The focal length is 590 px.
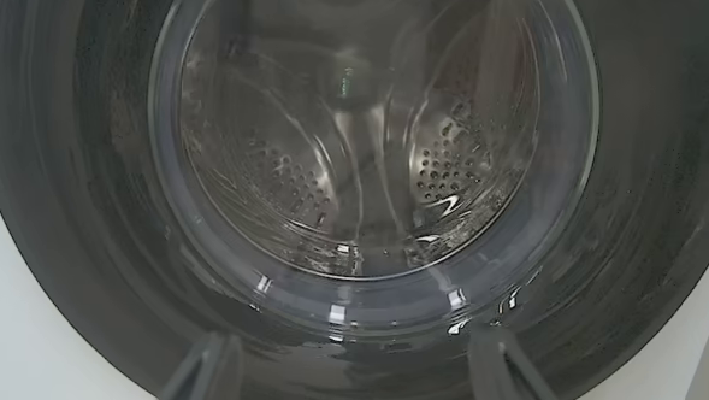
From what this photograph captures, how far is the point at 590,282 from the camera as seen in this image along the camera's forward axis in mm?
438

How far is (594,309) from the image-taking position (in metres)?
0.437

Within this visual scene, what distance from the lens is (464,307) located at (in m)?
0.468

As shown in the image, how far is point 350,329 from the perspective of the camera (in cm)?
46.8

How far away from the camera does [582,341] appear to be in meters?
0.437

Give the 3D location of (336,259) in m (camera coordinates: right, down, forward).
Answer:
(-0.013, 0.048, 0.465)

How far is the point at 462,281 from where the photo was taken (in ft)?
1.533

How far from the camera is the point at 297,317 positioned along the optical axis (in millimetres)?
459

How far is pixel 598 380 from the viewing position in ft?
1.446

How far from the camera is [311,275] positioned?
467mm

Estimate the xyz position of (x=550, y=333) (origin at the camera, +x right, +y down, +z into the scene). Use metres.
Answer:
(0.154, 0.104, 0.441)
